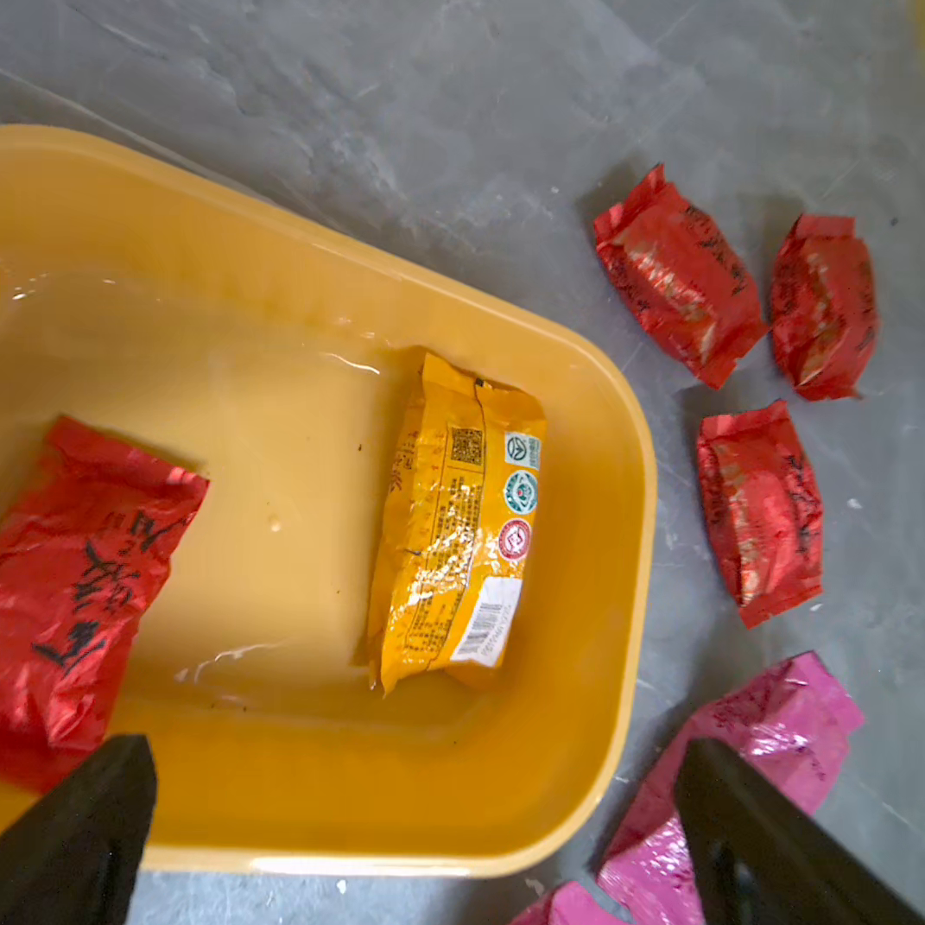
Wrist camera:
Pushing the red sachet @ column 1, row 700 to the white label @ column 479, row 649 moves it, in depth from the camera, farther
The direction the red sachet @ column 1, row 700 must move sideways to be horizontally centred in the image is right.
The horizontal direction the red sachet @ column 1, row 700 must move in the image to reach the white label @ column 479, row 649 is right.
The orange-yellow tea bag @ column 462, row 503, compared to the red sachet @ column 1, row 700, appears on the right side in the image.
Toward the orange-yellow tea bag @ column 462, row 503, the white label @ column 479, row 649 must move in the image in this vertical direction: up.
